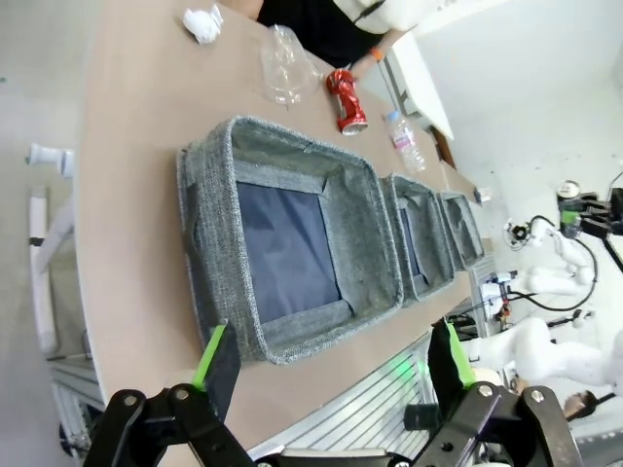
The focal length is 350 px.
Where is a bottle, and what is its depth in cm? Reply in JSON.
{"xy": [399, 126], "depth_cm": 86.1}
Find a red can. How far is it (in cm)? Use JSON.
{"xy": [341, 82], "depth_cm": 63.2}
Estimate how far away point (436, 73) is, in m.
3.367
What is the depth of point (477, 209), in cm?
275.5
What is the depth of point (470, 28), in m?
2.741
